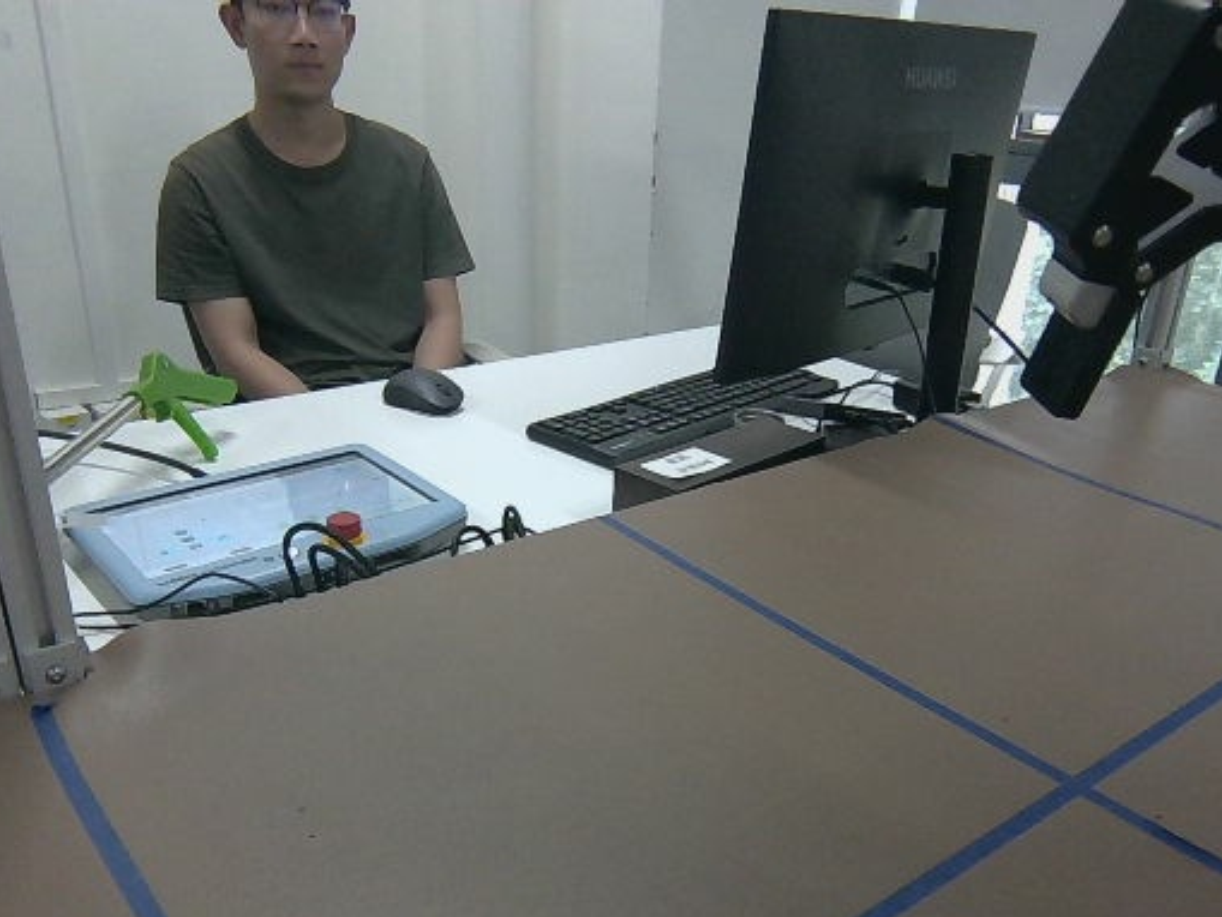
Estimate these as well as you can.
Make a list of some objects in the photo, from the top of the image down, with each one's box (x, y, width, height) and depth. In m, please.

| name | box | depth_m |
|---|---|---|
| black computer monitor | [715, 10, 320, 405] | 1.071 |
| green clamp | [130, 350, 108, 113] | 1.156 |
| black computer mouse | [382, 367, 81, 48] | 1.360 |
| black keyboard | [526, 370, 309, 98] | 1.338 |

